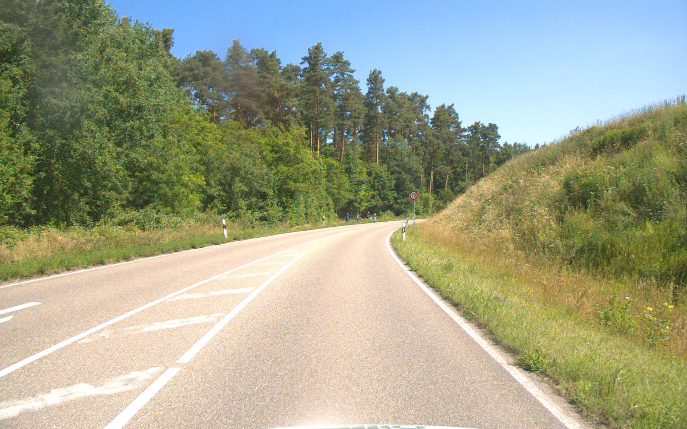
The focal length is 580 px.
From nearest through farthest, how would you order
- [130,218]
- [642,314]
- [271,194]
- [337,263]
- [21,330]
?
[21,330]
[642,314]
[337,263]
[130,218]
[271,194]

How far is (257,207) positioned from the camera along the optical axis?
50.0m

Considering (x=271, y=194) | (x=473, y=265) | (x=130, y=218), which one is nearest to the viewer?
(x=473, y=265)

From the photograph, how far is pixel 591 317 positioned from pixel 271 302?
16.9 feet

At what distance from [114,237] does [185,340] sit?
20.5 meters

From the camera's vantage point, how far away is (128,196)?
33273mm

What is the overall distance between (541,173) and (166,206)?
890 inches

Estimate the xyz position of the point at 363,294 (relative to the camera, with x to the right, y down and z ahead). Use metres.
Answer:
(0.28, 1.50, 10.94)

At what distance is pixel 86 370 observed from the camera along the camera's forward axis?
220 inches

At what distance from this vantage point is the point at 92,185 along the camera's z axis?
29.8m

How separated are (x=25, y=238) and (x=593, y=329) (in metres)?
20.3

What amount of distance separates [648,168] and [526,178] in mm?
13305

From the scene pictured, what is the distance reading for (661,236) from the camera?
15.9 meters

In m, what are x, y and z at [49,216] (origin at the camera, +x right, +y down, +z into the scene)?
(-12.78, 0.24, 24.62)

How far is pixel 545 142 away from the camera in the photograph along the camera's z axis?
120 ft

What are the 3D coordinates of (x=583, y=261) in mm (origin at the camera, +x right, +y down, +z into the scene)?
(7124, 1455, 17544)

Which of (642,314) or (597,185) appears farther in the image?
(597,185)

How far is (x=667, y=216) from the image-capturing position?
16880mm

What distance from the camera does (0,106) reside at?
19.8 m

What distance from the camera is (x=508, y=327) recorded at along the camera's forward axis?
7063 millimetres

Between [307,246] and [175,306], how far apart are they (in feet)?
51.9

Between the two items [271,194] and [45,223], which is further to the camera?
[271,194]

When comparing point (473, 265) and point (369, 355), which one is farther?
point (473, 265)
